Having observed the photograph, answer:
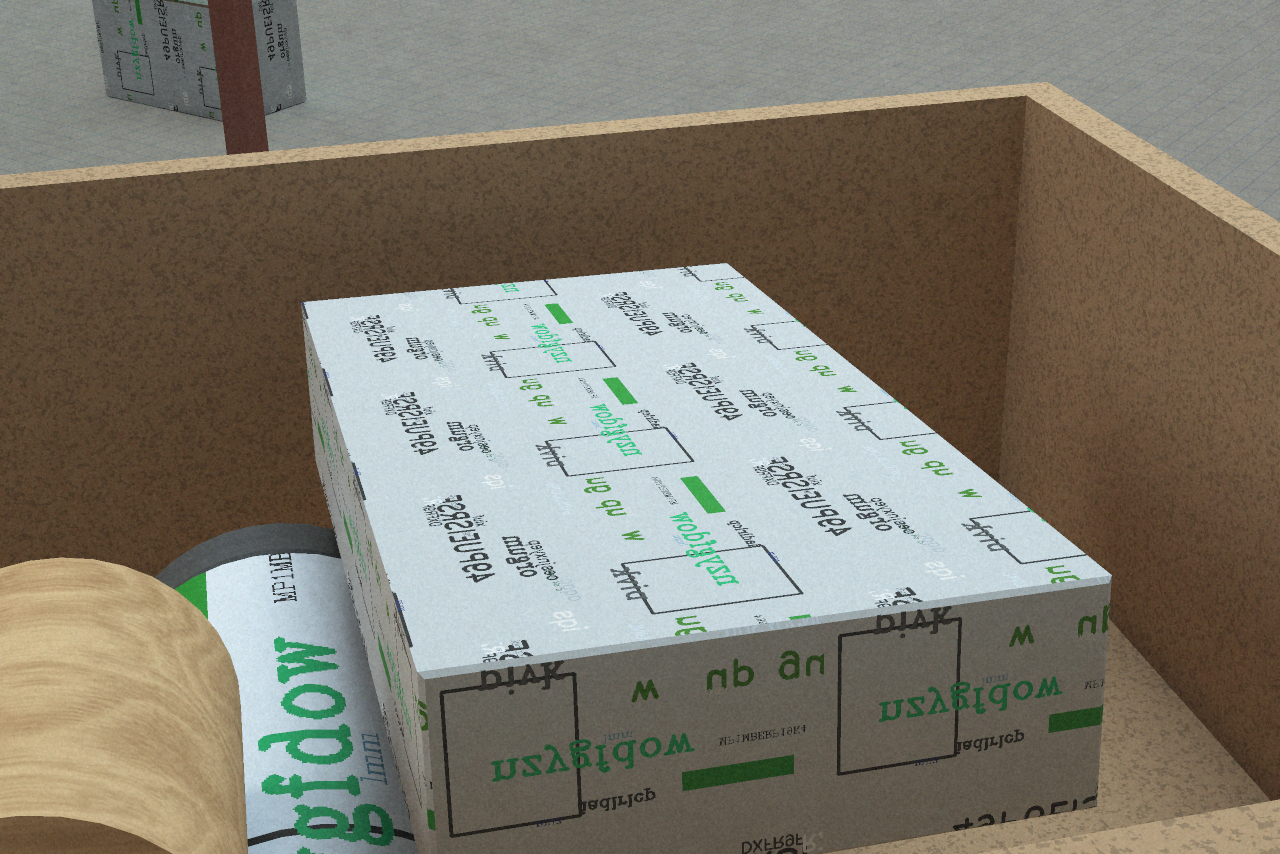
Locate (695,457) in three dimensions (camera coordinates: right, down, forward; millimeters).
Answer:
(9, 5, 308)

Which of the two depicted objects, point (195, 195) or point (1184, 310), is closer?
point (1184, 310)

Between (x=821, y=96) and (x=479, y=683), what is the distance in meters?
3.55

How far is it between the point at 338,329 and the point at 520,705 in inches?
6.40

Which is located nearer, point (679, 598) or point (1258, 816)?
point (1258, 816)

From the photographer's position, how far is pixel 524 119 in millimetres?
3593

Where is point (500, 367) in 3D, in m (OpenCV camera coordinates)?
(-0.027, -0.012, 0.358)

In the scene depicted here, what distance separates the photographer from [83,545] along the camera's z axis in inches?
18.39

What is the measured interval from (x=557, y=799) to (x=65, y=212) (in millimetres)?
243

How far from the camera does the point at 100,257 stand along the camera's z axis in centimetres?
43.7

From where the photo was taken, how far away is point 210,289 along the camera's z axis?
0.45 m

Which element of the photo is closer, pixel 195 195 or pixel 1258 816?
pixel 1258 816

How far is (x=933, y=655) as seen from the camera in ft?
0.84

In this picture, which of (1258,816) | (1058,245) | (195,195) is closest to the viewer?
(1258,816)

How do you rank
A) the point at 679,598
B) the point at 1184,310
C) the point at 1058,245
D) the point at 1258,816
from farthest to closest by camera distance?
the point at 1058,245, the point at 1184,310, the point at 679,598, the point at 1258,816

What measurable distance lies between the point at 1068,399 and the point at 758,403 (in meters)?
0.17

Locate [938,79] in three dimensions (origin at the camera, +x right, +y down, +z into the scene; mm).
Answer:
(618, -719, 3790)

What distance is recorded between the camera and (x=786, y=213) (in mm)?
474

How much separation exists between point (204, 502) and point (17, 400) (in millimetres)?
53

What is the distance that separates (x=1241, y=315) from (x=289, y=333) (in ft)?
0.74

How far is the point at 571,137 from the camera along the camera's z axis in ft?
1.48

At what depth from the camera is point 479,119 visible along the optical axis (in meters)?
3.60

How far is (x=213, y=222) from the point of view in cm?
43.9
